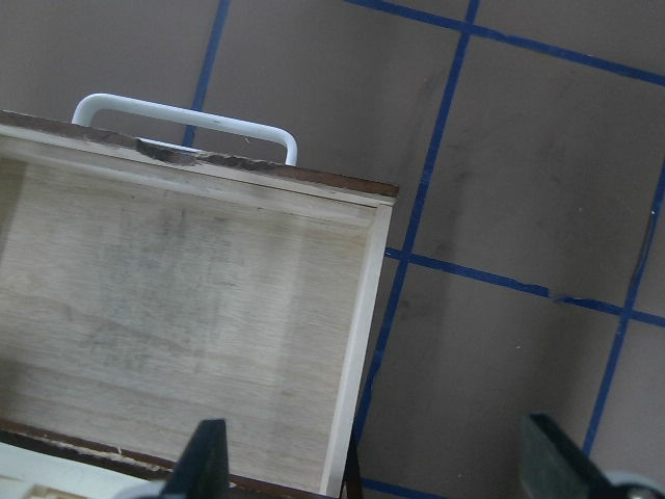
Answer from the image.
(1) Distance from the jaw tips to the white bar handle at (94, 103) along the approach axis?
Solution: Approx. 20.3 centimeters
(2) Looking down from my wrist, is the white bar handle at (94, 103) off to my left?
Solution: Yes
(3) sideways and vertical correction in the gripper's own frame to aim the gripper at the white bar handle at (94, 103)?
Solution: 18.9 centimeters to the left, 14.5 centimeters up
